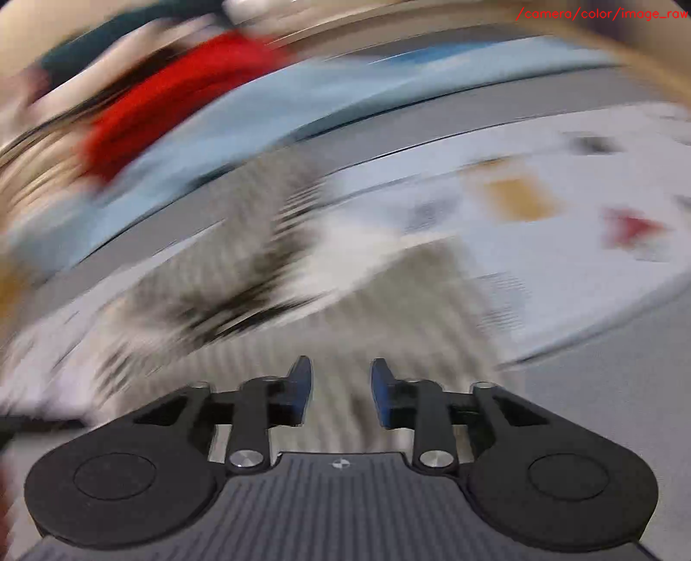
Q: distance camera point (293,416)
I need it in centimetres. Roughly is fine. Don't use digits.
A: Nine centimetres.
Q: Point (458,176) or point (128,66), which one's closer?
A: Point (458,176).
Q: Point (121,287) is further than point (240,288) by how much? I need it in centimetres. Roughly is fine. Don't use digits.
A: Seventeen centimetres.
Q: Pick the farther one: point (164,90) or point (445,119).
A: Point (164,90).
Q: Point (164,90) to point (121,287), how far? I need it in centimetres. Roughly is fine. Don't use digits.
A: Forty-three centimetres.
